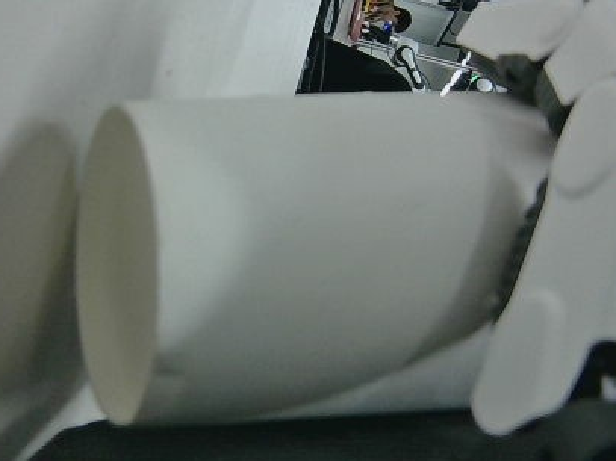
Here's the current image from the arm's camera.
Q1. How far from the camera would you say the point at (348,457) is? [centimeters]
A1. approximately 9 cm

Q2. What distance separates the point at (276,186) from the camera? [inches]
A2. approximately 4 in

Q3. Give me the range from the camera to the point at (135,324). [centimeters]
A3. approximately 10 cm

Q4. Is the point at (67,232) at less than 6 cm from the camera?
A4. no

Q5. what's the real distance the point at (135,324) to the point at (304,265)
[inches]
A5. approximately 1 in

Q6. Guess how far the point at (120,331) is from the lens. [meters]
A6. approximately 0.11 m

